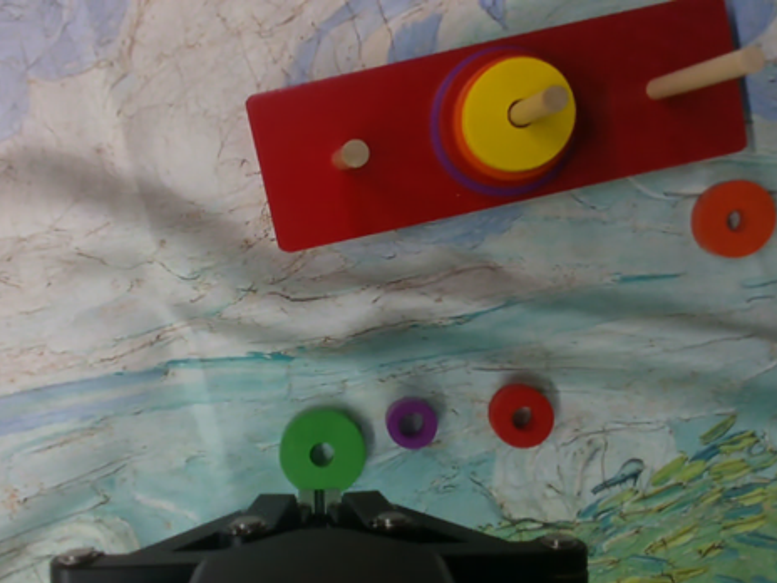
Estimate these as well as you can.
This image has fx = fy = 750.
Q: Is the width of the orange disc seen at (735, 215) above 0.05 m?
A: no
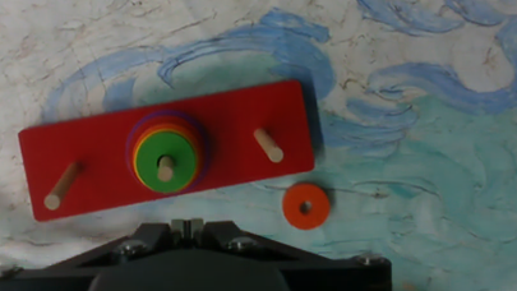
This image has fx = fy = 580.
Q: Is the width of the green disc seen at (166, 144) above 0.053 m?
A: no
